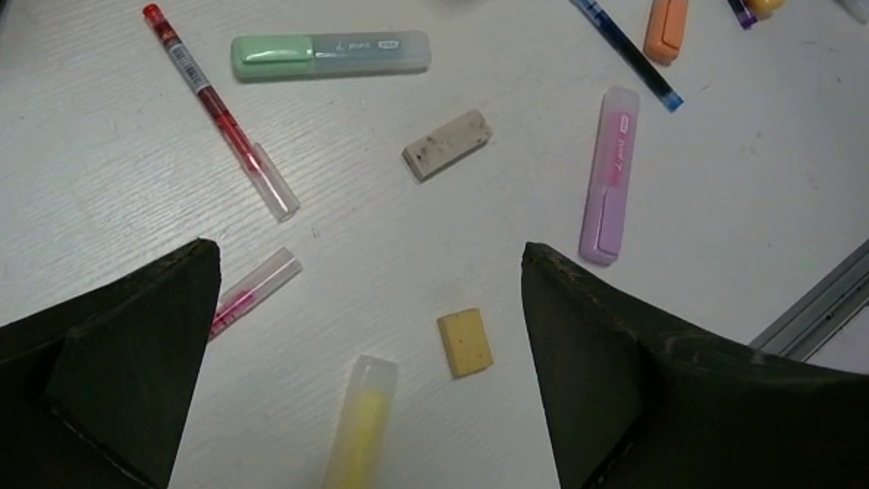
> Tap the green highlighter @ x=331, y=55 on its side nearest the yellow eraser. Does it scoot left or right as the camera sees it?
left
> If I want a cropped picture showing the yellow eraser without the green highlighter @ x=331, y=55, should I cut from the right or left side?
left
